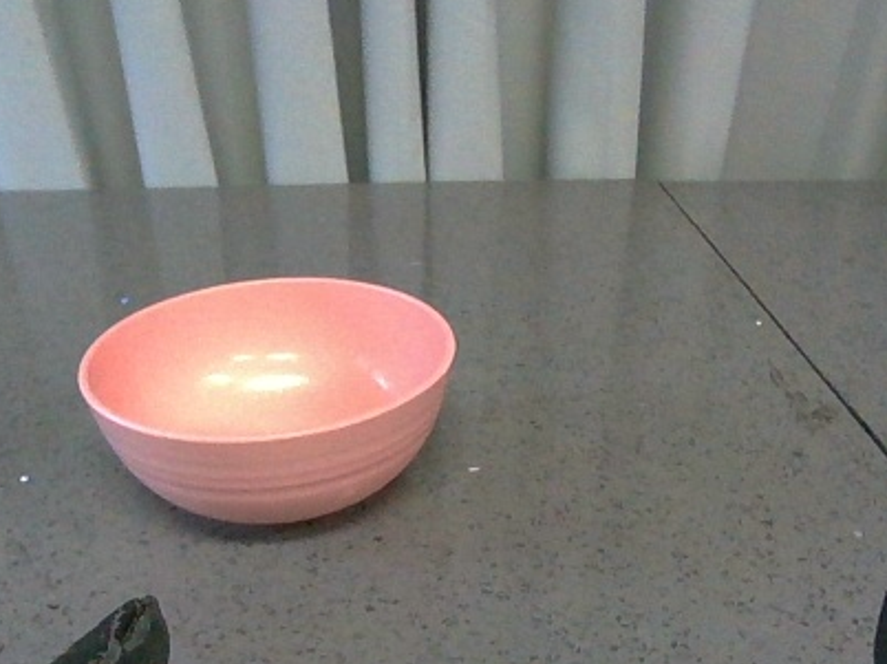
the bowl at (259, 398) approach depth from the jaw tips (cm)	27
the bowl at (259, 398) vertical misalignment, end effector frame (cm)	down by 12
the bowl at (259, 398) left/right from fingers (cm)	left by 8
